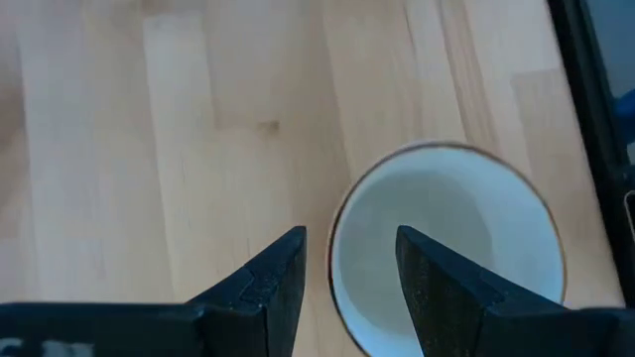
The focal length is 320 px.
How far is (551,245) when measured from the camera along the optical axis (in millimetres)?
128

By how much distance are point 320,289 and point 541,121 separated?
21.4cm

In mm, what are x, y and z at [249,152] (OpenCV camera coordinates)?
(-53, -22, 241)

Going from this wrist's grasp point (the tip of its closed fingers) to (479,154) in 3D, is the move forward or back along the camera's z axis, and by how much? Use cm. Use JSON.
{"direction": "forward", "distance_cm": 1.8}

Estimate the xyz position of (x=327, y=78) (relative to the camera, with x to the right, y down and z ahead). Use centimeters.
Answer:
(0.6, -8.0, 24.9)

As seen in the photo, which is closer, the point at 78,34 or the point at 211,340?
the point at 211,340

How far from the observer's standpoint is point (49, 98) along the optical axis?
0.242 metres

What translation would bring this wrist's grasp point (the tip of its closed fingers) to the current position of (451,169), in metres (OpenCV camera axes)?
(0.046, -0.024, 0.027)

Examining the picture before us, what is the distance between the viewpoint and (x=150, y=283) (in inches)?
9.01

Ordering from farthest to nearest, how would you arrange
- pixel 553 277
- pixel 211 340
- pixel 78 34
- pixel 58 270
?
pixel 78 34 > pixel 58 270 > pixel 553 277 > pixel 211 340

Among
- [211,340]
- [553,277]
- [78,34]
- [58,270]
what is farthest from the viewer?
[78,34]

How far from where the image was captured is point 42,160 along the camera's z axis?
237 mm

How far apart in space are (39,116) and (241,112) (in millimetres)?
153

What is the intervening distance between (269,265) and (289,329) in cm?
1.7

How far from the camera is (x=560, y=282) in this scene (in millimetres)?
125

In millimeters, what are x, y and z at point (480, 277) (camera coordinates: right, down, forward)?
(35, 21, 69)

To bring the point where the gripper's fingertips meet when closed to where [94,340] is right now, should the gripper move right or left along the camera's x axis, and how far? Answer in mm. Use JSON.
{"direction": "left", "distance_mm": 36}

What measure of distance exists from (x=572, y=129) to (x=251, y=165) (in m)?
0.252

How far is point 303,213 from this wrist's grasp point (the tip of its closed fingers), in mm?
130

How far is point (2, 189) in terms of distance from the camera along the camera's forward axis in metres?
0.233

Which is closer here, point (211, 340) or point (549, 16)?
point (211, 340)

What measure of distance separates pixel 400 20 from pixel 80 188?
277 mm

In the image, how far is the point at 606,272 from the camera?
238mm

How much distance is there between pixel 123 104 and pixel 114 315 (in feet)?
0.835

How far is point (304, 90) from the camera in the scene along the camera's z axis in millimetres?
247

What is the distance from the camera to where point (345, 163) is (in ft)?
0.794

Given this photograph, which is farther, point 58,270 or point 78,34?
point 78,34
